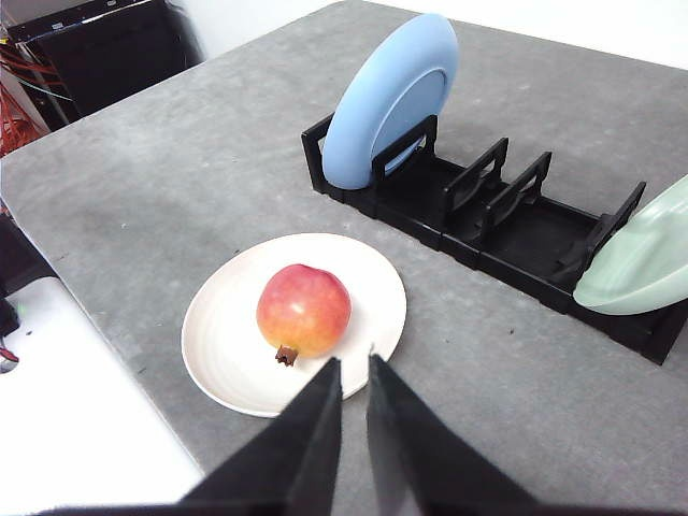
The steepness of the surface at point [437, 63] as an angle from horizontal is 83 degrees.
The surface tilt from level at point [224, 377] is 19 degrees.
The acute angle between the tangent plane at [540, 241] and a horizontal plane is 0 degrees.
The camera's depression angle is 45 degrees.
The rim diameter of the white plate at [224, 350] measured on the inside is 186 millimetres.
